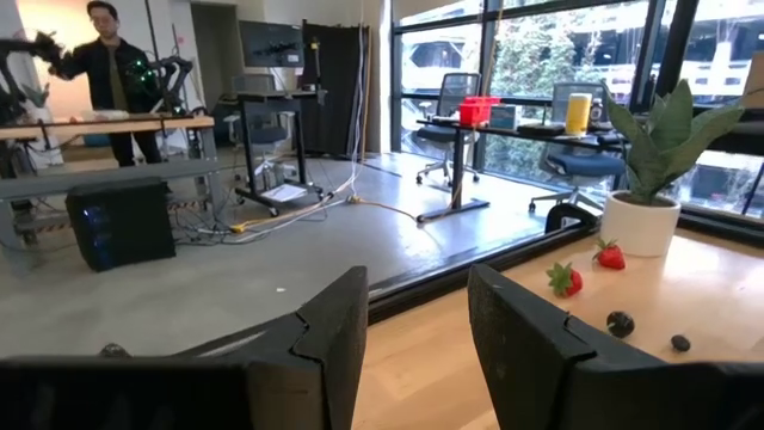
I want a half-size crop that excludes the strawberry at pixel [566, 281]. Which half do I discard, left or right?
right
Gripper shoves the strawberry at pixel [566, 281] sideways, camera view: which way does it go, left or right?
right
